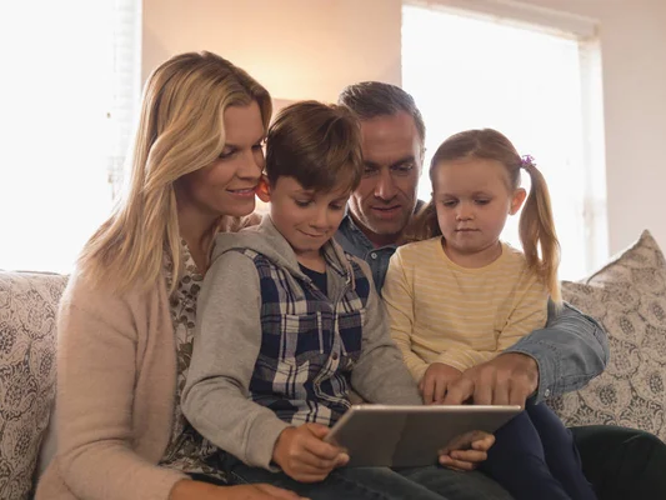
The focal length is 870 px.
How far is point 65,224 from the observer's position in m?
3.18

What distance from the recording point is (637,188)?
4470mm

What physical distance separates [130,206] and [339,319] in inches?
15.9

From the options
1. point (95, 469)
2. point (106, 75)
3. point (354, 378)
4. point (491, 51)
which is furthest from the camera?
point (491, 51)

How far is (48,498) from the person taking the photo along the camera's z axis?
1.38m

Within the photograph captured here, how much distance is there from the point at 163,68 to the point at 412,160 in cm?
75

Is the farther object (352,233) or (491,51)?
(491,51)

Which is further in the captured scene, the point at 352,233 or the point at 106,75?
the point at 106,75

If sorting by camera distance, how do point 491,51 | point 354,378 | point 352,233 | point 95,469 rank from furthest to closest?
point 491,51 > point 352,233 > point 354,378 > point 95,469

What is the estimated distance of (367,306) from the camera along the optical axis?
5.21ft

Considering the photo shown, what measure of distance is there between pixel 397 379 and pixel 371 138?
67 cm

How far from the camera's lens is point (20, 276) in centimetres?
165

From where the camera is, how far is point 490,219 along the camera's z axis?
1.71 meters

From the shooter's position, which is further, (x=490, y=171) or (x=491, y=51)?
(x=491, y=51)

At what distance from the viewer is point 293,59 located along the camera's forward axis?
3.46 metres

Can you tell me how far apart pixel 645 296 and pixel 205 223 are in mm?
1352

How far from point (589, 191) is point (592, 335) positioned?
2.81 meters

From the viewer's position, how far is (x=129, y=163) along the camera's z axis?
148 cm

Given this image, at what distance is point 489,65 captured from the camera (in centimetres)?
427

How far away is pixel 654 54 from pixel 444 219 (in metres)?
3.36

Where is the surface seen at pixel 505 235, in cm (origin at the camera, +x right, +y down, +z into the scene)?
(83, -7, 418)

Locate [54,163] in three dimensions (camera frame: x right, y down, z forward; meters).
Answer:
(-1.02, -0.32, 3.16)

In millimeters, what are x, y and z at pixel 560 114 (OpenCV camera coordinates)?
(1173, -699, 4487)
